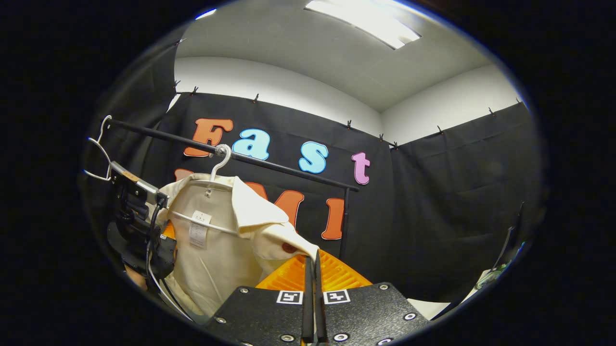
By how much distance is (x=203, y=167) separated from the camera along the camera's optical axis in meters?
0.789

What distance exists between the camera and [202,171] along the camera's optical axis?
0.783 metres

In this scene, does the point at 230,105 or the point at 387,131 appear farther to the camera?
the point at 387,131

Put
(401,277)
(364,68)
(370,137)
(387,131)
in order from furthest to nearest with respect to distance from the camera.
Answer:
(387,131) → (364,68) → (370,137) → (401,277)

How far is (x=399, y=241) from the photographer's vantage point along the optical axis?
107.0 centimetres

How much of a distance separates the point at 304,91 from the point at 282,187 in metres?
1.750

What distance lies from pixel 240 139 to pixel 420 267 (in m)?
1.764

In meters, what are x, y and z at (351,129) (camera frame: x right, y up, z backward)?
(0.379, 0.479, -1.298)

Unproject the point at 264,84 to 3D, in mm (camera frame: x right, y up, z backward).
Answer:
(-579, 1377, -1625)

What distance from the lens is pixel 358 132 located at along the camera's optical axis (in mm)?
1320

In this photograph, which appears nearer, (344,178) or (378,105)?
(344,178)

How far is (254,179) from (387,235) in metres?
1.221

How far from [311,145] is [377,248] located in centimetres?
110.9

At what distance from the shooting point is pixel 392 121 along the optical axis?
2.351 m

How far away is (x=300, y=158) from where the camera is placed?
1.046 m

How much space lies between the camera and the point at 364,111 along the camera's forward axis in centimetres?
246.0

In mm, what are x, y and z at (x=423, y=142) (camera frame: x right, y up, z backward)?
(1111, 383, -1165)

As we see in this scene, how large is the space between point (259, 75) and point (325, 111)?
1.128 metres

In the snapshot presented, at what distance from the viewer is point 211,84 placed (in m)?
1.189

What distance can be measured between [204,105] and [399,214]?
75.51 inches

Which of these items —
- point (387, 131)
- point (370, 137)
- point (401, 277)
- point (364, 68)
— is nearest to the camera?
point (401, 277)

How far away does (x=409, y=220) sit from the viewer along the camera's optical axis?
107.9 centimetres

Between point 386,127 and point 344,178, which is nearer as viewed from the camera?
point 344,178
